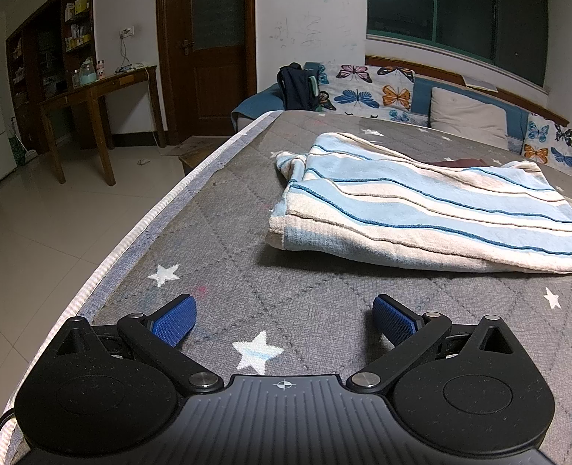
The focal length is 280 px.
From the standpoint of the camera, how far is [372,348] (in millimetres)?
134

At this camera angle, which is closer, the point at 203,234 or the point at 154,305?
the point at 154,305

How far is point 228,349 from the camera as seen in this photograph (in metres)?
0.14

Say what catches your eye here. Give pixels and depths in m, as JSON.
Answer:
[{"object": "striped towel", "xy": [426, 209], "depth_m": 0.207}, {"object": "grey star-printed table cover", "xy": [286, 297], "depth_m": 0.164}]

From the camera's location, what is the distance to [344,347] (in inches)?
5.35

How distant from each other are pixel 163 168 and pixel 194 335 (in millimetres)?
2042

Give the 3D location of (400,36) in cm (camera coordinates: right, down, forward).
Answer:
(104.1, -177.3, 188.1)

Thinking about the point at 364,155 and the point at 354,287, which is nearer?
the point at 354,287

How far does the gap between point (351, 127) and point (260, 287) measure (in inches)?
14.87

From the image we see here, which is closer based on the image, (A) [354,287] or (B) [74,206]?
(A) [354,287]

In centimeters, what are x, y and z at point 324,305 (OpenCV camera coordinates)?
(2.3, 4.3, 15.9)

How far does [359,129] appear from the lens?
0.45m

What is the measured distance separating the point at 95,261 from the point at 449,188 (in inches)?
56.36

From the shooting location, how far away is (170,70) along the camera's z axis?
75.01 inches

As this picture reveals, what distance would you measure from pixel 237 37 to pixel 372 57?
1.09 m

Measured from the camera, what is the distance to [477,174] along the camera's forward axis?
0.26 m

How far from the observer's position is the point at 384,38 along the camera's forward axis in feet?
6.08

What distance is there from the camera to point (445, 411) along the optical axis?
0.135 feet
